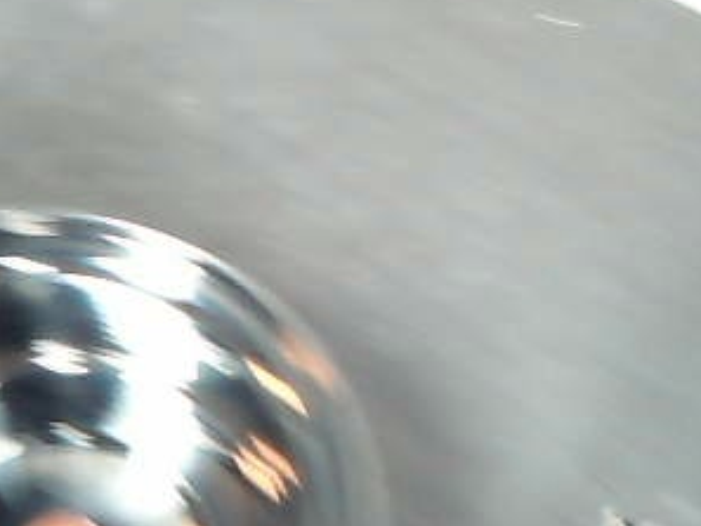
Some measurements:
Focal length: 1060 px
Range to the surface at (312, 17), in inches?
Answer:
24
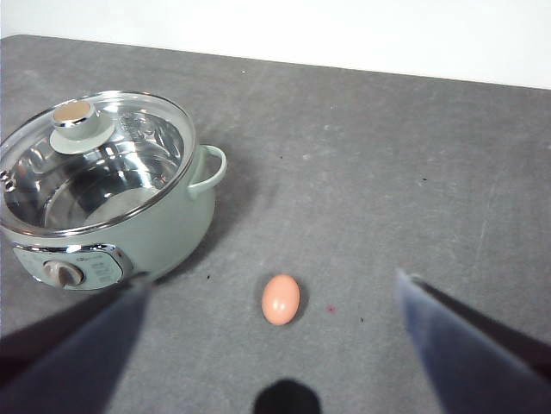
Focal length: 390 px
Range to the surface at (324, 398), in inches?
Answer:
16
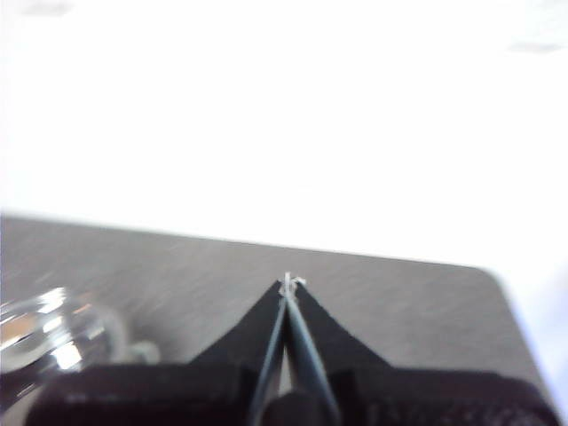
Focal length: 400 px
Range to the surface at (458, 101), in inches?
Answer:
28
